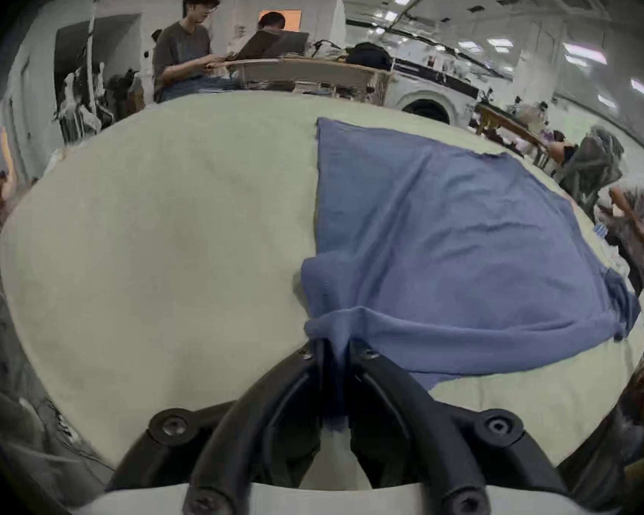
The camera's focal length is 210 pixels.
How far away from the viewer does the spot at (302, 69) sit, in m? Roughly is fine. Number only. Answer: 0.83
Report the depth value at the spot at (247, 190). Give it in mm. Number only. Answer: 187
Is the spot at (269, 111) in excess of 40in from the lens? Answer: No.
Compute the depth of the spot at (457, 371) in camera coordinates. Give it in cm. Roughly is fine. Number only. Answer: 12
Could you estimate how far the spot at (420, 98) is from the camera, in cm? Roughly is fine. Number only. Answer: 94
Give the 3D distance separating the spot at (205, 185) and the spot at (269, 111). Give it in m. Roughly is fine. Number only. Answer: 0.35
